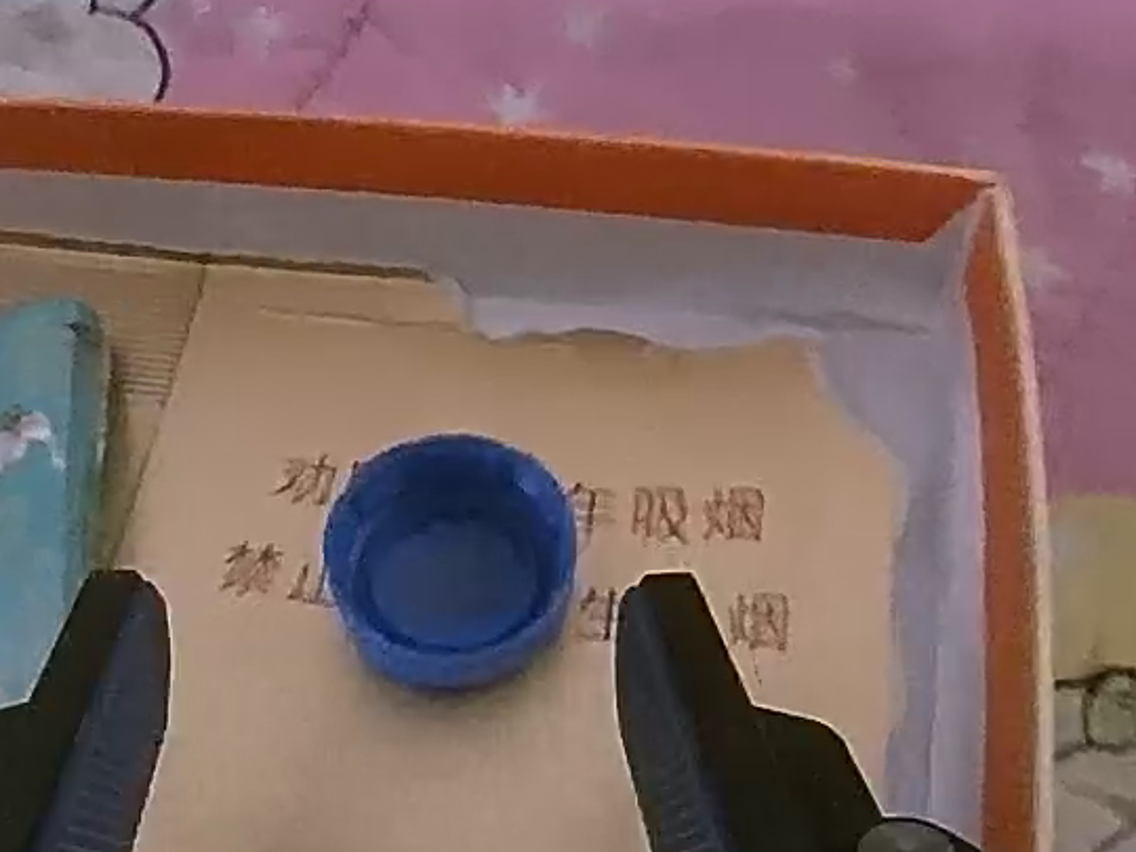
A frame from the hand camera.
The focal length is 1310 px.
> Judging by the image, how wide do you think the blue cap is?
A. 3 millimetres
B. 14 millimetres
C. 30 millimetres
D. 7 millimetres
C. 30 millimetres
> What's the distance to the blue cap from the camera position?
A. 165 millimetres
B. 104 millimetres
A. 165 millimetres
